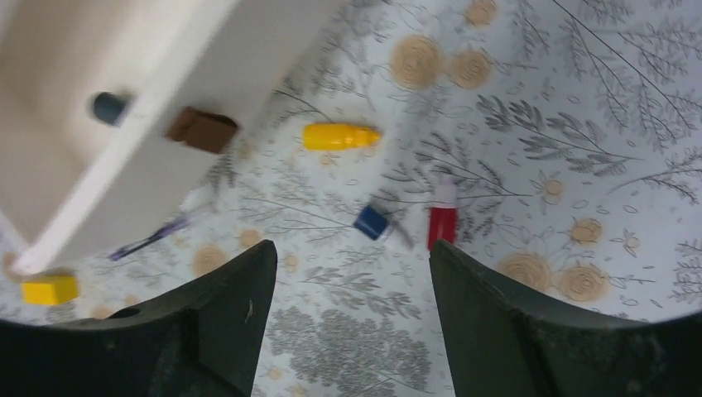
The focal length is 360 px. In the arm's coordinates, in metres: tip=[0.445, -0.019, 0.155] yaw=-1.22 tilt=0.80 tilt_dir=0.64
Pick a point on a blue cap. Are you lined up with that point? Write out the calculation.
Blue cap: pixel (372, 222)
Spot straight below the gripper: (405, 204)
Gap right in the image ≈ -0.024 m
Gap up in the image ≈ -0.013 m
Image right, in the arm's axes = (cos(yaw), sin(yaw)) = (cos(-1.22), sin(-1.22)) = (0.344, -0.939)
Image up, in the arm's axes = (-sin(yaw), cos(yaw)) = (0.939, 0.344)
Move = gap right × image right + gap up × image up = -0.024 × (0.344, -0.939) + (-0.013) × (0.939, 0.344) = (-0.020, 0.018) m
New position = tip + move = (0.445, -0.019) + (-0.020, 0.018) = (0.425, -0.001) m
Distance to move = √((-0.020)² + 0.018²) = 0.027 m
Lined up (within 0.02 m)? 0.027 ≥ 0.02, so no
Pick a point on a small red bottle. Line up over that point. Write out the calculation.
Small red bottle: pixel (444, 212)
Spot straight below the gripper: (405, 204)
Gap right in the image ≈ 0.031 m
Gap up in the image ≈ -0.004 m
Image right, in the arm's axes = (cos(yaw), sin(yaw)) = (cos(-1.22), sin(-1.22)) = (0.344, -0.939)
Image up, in the arm's axes = (-sin(yaw), cos(yaw)) = (0.939, 0.344)
Move = gap right × image right + gap up × image up = 0.031 × (0.344, -0.939) + (-0.004) × (0.939, 0.344) = (0.007, -0.030) m
New position = tip + move = (0.445, -0.019) + (0.007, -0.030) = (0.452, -0.049) m
Distance to move = √(0.007² + (-0.030)²) = 0.031 m
Lined up before the move (within 0.02 m)? 0.031 ≥ 0.02, so no
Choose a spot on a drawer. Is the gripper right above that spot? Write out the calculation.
Drawer: pixel (98, 178)
Spot straight below the gripper: (405, 204)
Gap right in the image ≈ -0.129 m
Gap up in the image ≈ 0.028 m
Image right, in the arm's axes = (cos(yaw), sin(yaw)) = (cos(-1.22), sin(-1.22)) = (0.344, -0.939)
Image up, in the arm's axes = (-sin(yaw), cos(yaw)) = (0.939, 0.344)
Move = gap right × image right + gap up × image up = -0.129 × (0.344, -0.939) + 0.028 × (0.939, 0.344) = (-0.018, 0.131) m
New position = tip + move = (0.445, -0.019) + (-0.018, 0.131) = (0.427, 0.112) m
Distance to move = √((-0.018)² + 0.131²) = 0.132 m
Lined up (within 0.02 m)? 0.132 ≥ 0.02, so no
